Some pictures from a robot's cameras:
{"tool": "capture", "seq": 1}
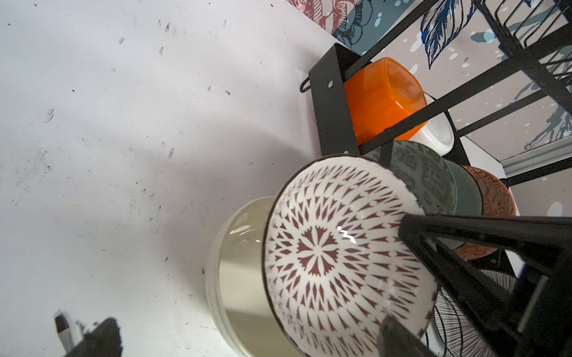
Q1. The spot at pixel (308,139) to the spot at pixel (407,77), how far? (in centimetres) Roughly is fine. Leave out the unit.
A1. 14

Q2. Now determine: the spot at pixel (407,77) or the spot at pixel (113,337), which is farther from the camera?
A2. spot at pixel (407,77)

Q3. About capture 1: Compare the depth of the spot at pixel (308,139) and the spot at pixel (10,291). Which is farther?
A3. spot at pixel (308,139)

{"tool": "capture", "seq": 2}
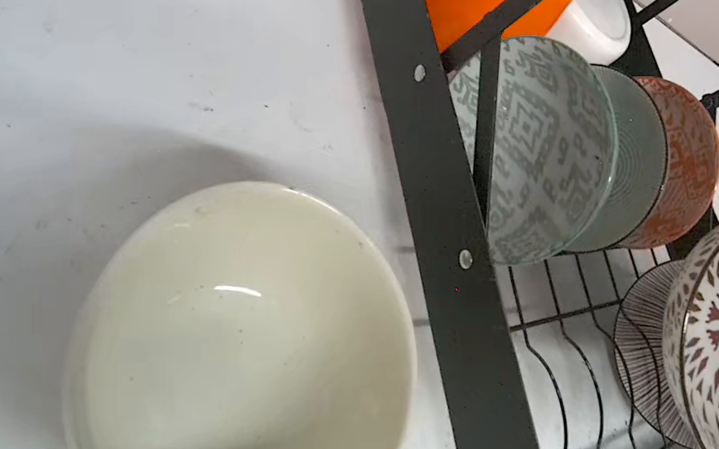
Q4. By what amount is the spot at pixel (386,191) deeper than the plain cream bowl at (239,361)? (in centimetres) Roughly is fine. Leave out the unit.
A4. 7

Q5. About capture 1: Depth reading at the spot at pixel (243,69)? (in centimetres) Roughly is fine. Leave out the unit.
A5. 35

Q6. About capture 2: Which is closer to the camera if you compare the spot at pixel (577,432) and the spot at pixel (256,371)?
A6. spot at pixel (256,371)

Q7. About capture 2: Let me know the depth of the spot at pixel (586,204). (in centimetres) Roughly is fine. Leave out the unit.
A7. 30

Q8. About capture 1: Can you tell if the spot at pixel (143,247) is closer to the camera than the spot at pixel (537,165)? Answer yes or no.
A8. yes

